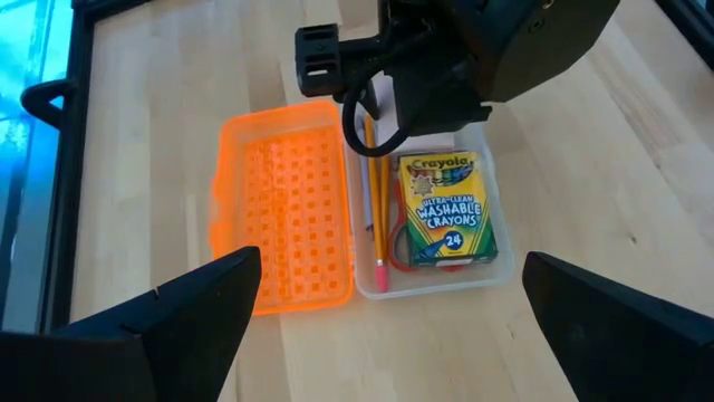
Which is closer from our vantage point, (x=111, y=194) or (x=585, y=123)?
(x=585, y=123)

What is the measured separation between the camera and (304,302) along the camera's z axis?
34.7cm

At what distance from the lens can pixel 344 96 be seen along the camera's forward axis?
0.265m

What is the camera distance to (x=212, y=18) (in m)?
0.525

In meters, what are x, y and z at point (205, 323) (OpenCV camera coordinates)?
(-0.033, 0.025, 0.077)

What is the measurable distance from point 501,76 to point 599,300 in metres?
0.112

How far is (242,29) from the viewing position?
504 mm

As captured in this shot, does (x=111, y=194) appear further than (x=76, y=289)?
Yes

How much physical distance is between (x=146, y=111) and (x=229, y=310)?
1.631 feet

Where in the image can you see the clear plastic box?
[492,267]

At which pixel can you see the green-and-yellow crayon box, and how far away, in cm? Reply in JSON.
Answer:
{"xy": [447, 210], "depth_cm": 30.8}

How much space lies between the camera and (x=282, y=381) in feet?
1.079

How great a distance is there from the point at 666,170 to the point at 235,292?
394 mm

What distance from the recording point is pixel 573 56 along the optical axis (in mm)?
167

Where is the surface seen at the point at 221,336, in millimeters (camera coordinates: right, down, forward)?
(-32, 31, 84)

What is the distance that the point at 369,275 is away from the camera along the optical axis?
339 mm

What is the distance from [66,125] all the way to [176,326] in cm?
58.0

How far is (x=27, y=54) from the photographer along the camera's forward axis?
1.865ft
